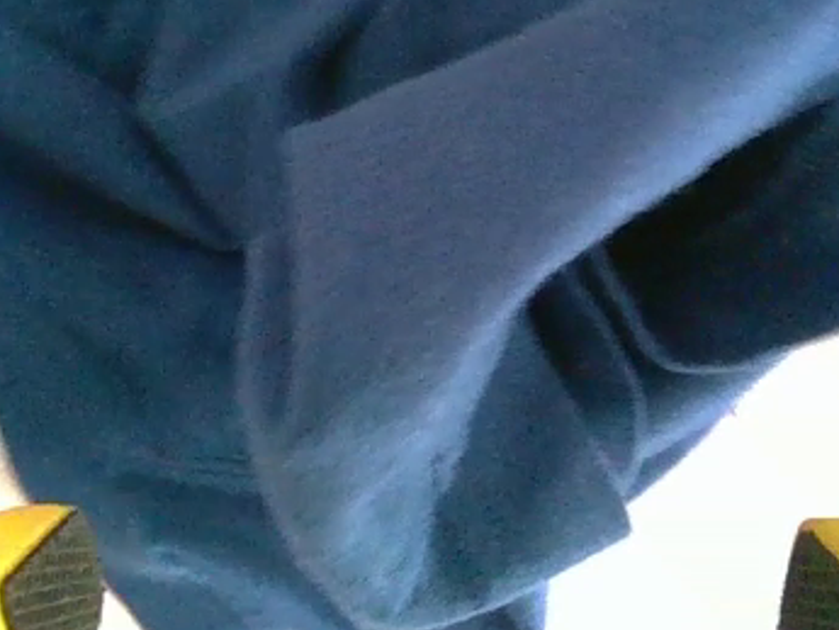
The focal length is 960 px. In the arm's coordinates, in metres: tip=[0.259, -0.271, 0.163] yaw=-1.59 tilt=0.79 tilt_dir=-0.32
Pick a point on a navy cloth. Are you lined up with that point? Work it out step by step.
Navy cloth: at (363, 59)
Where the gripper would land if lowered straight down: (267, 523)
Offset right in the image ≈ 0.014 m
Offset up in the image ≈ 0.107 m
Image right, in the arm's axes = (cos(yaw), sin(yaw)) = (cos(-1.59), sin(-1.59)) = (-0.019, -1.000)
Image up, in the arm's axes = (-sin(yaw), cos(yaw)) = (1.000, -0.019)
Move = offset right × image right + offset up × image up = 0.014 × (-0.019, -1.000) + 0.107 × (1.000, -0.019) = (0.107, -0.016) m
Goal = tip + move = (0.259, -0.271) + (0.107, -0.016) = (0.366, -0.287) m
Length of the move = √(0.107² + (-0.016)²) = 0.108 m
Lined up (within 0.02 m)? 0.108 ≥ 0.02, so no
